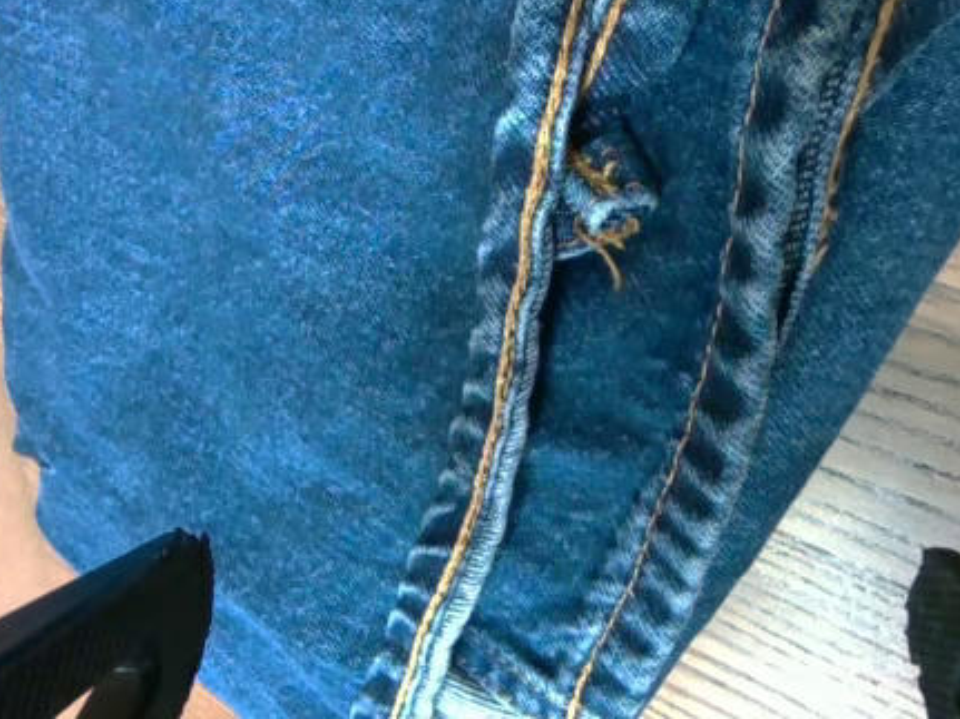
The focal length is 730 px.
- pointing line of jaws within 0.031 meters of the jeans near (433, 105)
- No
